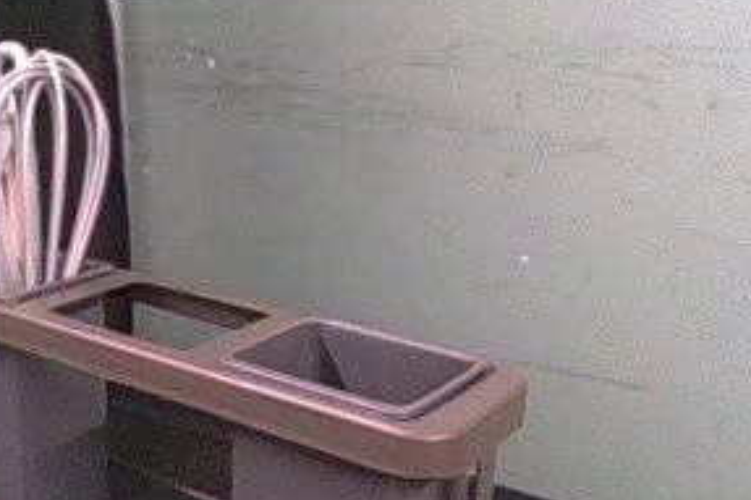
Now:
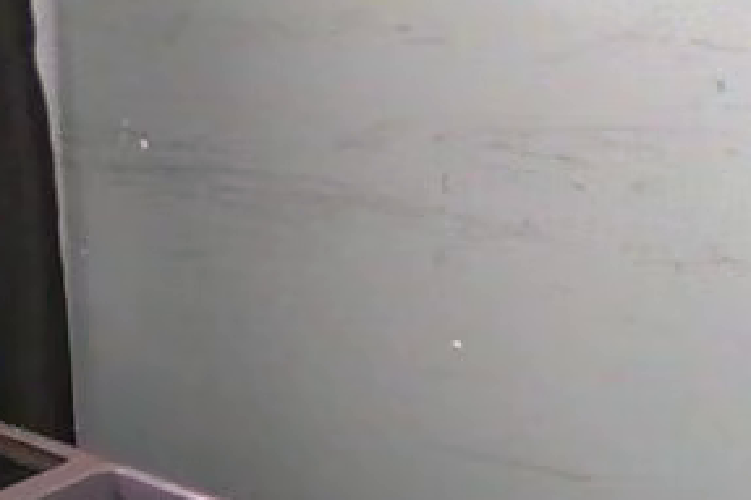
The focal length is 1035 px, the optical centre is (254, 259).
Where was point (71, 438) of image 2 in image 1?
hidden
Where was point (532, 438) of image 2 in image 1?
[594, 348]
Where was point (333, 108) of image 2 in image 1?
[407, 27]
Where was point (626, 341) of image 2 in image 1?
[693, 254]
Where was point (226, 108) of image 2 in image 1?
[297, 27]
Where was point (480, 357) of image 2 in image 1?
[545, 270]
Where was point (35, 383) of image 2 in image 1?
hidden
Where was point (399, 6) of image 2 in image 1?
out of view
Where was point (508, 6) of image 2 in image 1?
out of view
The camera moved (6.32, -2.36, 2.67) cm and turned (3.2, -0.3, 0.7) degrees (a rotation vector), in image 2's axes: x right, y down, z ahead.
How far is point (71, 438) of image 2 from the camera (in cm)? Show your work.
In image 1: hidden, so can't triangulate
Depth by eye ≈ 103.6 cm
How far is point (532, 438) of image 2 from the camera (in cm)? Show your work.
In image 1: (594, 348)
Lens distortion: small
Without the rotation = (594, 348) rotated by (-3.2, 0.3, -0.7) degrees = (604, 403)
Shift in x = 604 - 532 = 72 px
Pixels from centre = 604 - 254 = 350 px
Depth = (focal length × move right - pixels from centre × move ahead) / shift = (1035 × 6.32 - 350 × 2.67) / 72 = (6541.2 - 934.5) / 72 = 5606.7 / 72 = 77.9 cm
